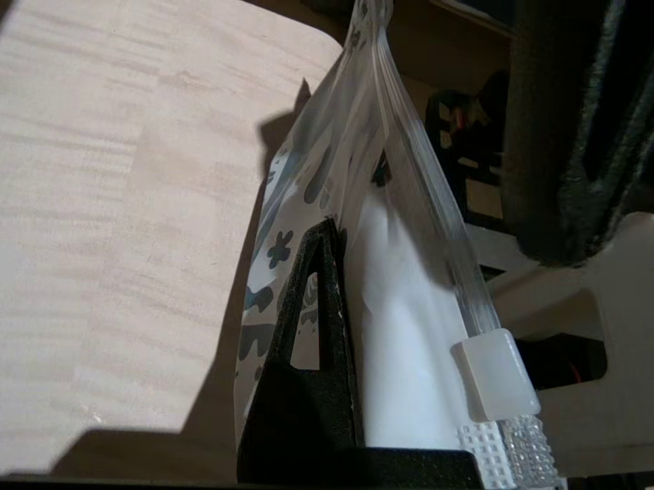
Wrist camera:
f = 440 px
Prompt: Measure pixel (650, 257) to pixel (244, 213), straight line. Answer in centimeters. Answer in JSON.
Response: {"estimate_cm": 24.7}

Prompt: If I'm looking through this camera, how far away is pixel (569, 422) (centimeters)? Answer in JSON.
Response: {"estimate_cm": 31.0}

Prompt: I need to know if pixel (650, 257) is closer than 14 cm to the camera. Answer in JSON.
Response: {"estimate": false}

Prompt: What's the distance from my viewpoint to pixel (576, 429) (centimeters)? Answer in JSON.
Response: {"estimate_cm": 30.4}

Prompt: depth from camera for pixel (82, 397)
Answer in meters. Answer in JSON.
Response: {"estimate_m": 0.175}

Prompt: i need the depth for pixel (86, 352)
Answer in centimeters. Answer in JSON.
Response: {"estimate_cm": 18.2}

